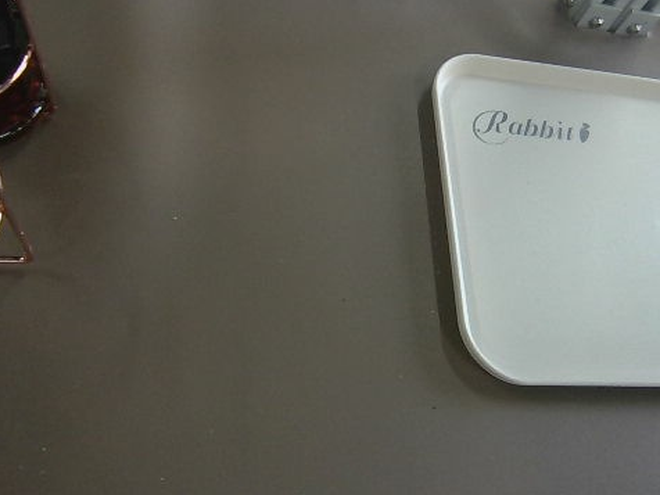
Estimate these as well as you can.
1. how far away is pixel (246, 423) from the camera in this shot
about 12.4 in
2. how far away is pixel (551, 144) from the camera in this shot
about 16.7 in
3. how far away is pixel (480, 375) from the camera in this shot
about 13.7 in
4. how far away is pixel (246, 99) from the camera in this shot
about 15.4 in
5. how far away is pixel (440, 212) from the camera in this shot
about 15.2 in
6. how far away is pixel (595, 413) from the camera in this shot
about 13.9 in
